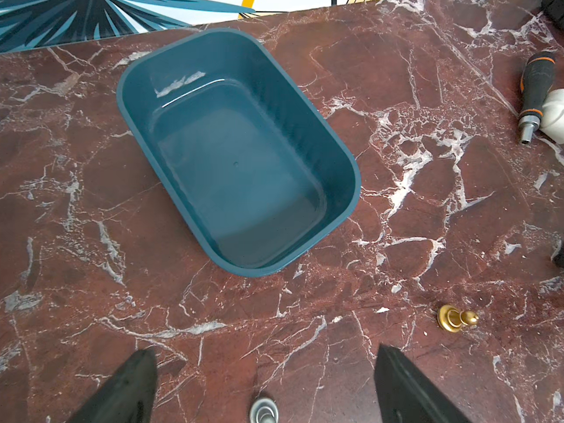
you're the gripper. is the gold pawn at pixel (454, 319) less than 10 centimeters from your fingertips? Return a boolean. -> false
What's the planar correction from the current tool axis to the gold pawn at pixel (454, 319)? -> right 18.9 centimeters, then down 15.0 centimeters
